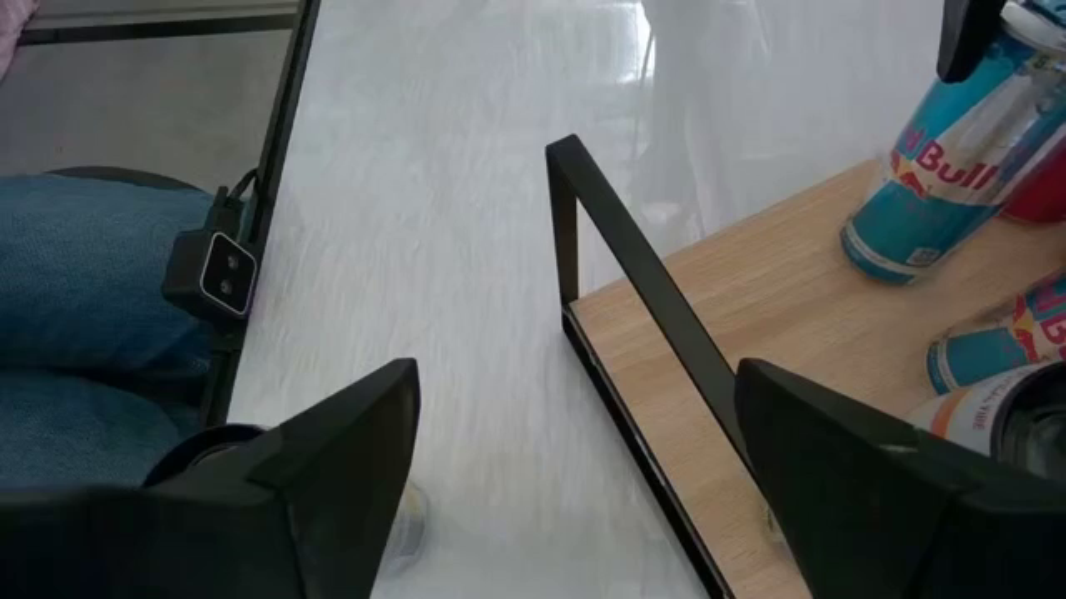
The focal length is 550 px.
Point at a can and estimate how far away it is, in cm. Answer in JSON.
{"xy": [986, 118], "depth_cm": 20.8}
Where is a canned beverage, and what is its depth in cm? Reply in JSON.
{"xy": [1001, 416], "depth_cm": 12.6}
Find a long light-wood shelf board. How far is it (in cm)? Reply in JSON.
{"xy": [793, 310], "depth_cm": 28.4}
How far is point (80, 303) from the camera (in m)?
0.509
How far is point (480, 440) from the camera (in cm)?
31.8
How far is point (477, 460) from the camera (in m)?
0.313
